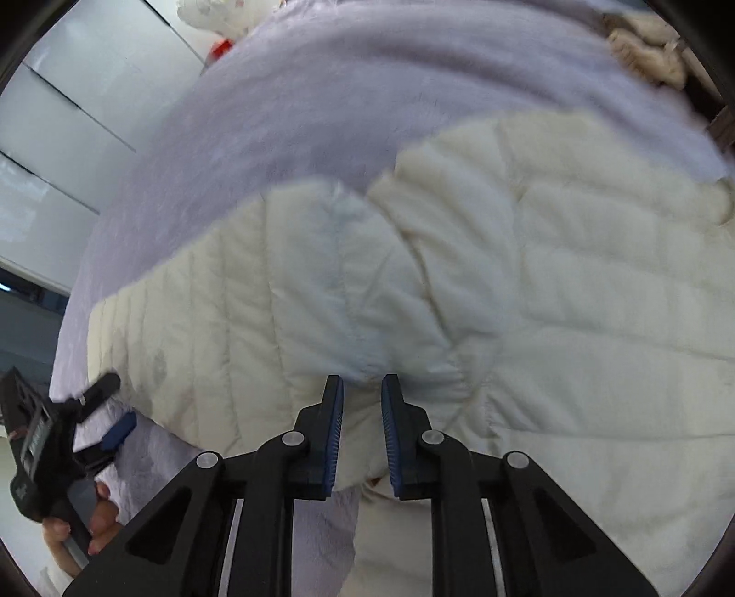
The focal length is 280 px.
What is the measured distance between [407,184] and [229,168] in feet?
0.705

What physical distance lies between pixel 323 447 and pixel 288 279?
0.103 meters

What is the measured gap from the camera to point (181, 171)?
0.313 meters

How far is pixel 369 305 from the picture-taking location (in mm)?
144

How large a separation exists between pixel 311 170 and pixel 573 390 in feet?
0.785

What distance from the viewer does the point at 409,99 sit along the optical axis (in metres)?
0.207

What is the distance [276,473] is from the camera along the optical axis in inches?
2.55

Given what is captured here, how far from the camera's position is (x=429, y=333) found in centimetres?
13.1

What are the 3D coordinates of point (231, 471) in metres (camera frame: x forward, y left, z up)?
(0.070, 0.039, -0.048)

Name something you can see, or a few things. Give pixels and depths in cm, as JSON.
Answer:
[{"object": "cream quilted jacket", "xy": [527, 275], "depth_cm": 12.5}]

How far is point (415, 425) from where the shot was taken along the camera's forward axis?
8.9 centimetres

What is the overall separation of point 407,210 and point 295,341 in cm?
10.1

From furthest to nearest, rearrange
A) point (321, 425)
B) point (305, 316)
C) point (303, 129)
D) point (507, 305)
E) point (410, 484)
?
1. point (303, 129)
2. point (305, 316)
3. point (507, 305)
4. point (321, 425)
5. point (410, 484)

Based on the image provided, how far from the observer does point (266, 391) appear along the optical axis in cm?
16.1

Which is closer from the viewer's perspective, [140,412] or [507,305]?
[507,305]

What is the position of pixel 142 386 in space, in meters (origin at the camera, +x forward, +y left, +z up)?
(0.217, 0.223, -0.075)

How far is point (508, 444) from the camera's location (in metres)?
0.106

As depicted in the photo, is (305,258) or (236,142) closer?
(305,258)
